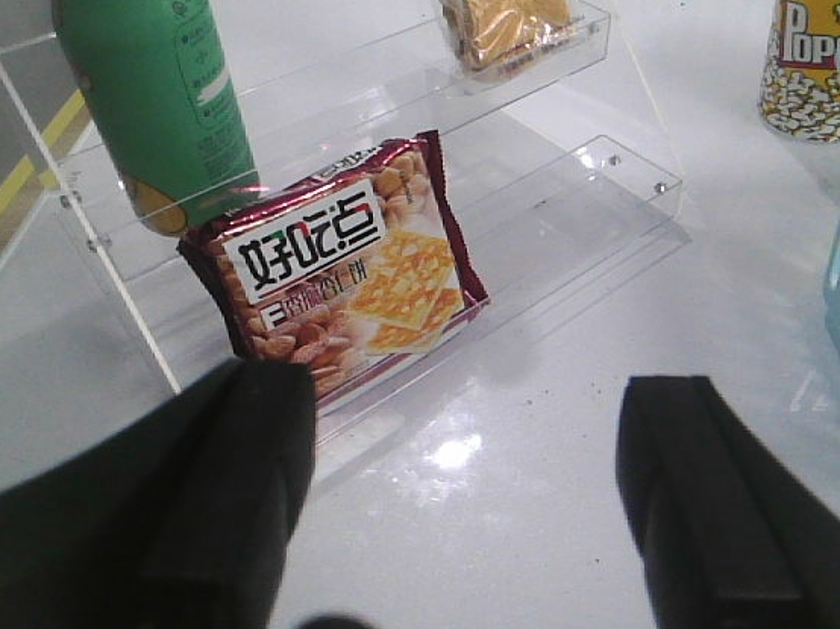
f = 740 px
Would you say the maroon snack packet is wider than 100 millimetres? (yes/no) yes
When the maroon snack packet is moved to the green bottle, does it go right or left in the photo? left
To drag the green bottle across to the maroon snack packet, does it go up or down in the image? down
